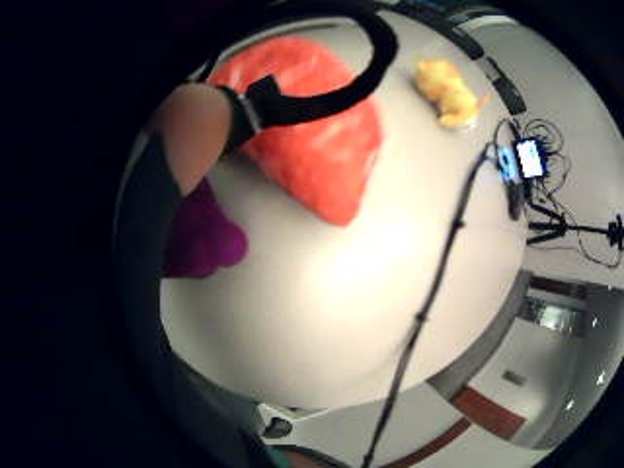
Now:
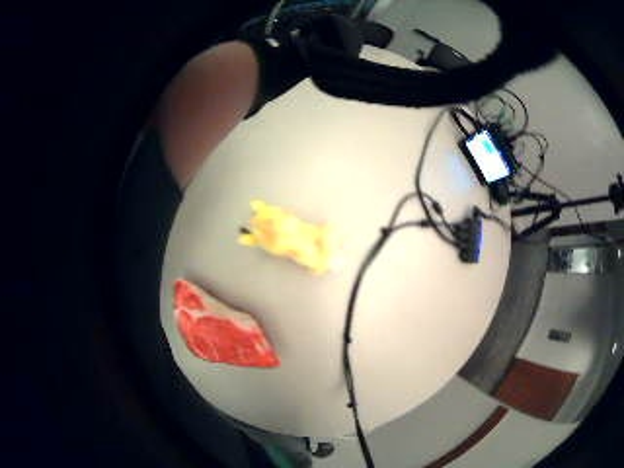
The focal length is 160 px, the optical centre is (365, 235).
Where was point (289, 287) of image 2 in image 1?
[413, 130]
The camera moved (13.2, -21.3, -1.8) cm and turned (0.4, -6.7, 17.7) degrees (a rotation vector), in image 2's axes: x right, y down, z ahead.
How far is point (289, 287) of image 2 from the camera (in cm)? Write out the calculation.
Match in image 1: (413, 130)
Lens distortion: too large to triangulate
Depth ~ 18.1 cm
